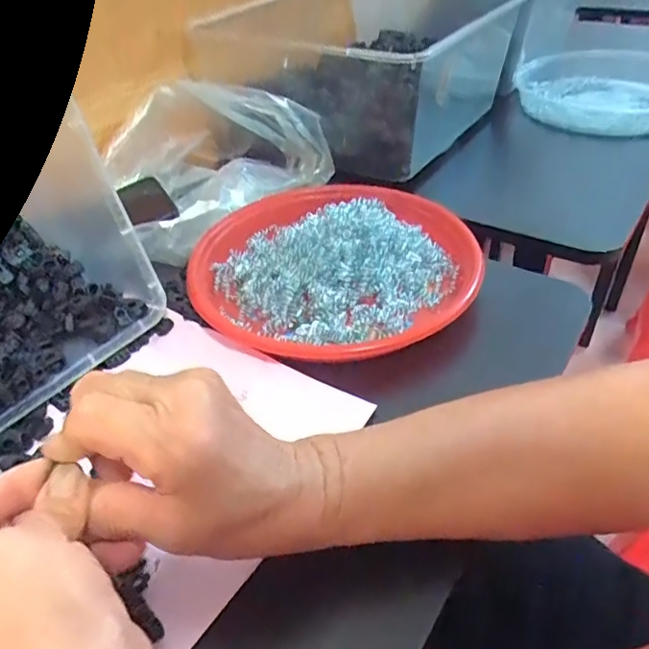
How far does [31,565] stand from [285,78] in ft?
1.875

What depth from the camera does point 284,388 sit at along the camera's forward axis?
39.3cm

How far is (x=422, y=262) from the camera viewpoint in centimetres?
46.6

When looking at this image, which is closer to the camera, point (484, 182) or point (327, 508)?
point (327, 508)

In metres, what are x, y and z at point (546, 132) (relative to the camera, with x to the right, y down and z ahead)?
(0.288, -0.249, 0.721)

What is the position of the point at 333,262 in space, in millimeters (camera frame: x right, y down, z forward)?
(7, -50, 448)

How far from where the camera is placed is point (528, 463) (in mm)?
278

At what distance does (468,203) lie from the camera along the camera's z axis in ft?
3.157

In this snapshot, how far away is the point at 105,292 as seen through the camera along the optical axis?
431mm

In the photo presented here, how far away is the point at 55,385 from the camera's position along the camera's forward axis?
377 millimetres

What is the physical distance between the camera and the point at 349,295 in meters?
0.445

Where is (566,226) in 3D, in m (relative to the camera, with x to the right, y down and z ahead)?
(0.420, -0.171, 0.966)

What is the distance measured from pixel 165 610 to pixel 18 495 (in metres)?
0.096

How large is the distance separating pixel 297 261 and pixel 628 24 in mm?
1016

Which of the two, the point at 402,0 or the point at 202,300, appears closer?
the point at 202,300

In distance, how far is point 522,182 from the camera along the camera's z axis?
87.0 cm

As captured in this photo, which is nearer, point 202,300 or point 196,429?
point 196,429

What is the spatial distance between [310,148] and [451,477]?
0.424 metres

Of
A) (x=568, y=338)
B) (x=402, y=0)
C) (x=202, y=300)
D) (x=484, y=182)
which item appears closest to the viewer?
(x=202, y=300)

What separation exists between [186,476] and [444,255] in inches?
13.11

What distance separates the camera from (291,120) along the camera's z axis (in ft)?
1.888

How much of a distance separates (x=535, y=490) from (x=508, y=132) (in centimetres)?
60.2

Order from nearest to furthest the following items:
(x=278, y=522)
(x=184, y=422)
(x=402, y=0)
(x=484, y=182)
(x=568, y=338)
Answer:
(x=184, y=422), (x=278, y=522), (x=568, y=338), (x=402, y=0), (x=484, y=182)
